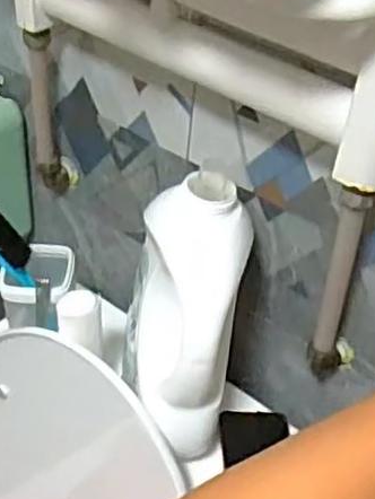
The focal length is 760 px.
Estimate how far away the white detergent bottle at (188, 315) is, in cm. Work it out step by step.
Opposite edges: (223, 175), (172, 448)
Actual span ≈ 26.3 cm
Span in pixels = √((223 - 172)² + (448 - 175)²) = 278 px
Distance from the camera = focal length × actual span / span in pixels = 760 × 26.3 / 278 = 71.9 cm
